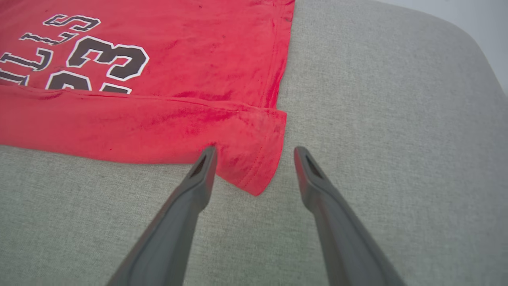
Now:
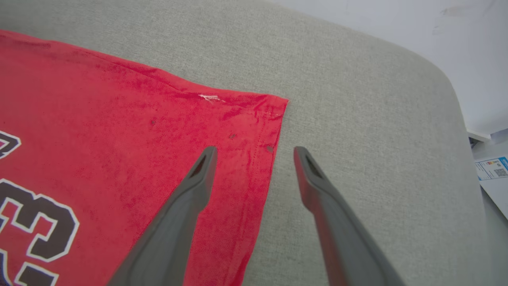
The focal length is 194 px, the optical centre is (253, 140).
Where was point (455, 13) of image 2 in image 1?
out of view
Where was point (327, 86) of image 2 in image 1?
[354, 44]
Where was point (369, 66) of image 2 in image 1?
[391, 25]
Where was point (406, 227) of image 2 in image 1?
[458, 169]
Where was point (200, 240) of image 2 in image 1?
[252, 186]
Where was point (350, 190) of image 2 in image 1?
[395, 136]
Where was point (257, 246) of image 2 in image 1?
hidden
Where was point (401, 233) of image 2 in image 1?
[454, 175]
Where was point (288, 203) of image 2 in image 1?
[335, 149]
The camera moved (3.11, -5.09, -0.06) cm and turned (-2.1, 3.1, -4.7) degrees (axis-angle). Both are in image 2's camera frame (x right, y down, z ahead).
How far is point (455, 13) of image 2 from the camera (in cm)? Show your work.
In image 1: out of view, so can't triangulate
Estimated depth ≈ 36.7 cm
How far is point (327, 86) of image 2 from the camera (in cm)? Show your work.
In image 1: (354, 44)
Lens distortion: small
Corrected for the turn = (354, 44) rotated by (2.1, -3.1, 4.7) degrees = (350, 46)
Parallax in y = 46 − 86 = -40 px
Pixels from centre = 46 − 140 = -94 px
Depth = (focal length × move down − pixels from centre × move ahead) / parallax = (194 × (-5.09) − (-94) × (-0.06)) / (-40) = (-987.46 − 5.64) / (-40) = -993.1 / (-40) = 24.8 cm
